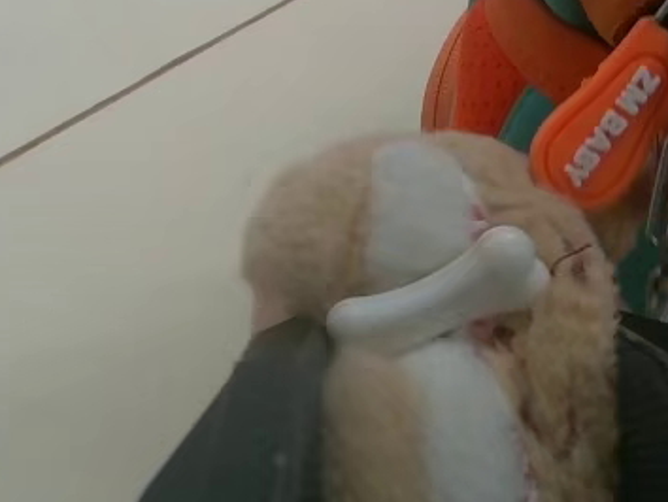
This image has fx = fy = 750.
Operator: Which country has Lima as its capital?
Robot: Peru
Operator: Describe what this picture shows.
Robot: A dark gripper is around a tan and white fuzzy object with a white bone-shaped piece on it, with orange and teal items nearby on a pale surface.
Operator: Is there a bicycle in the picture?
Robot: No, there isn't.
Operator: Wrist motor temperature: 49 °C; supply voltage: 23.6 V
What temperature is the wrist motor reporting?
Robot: 49 °C
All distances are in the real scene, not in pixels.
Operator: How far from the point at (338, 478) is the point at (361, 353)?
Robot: 14mm
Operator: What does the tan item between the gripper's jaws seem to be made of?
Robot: It seems to be made of soft, plush fabric.
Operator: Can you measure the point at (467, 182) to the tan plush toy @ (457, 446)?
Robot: 34mm
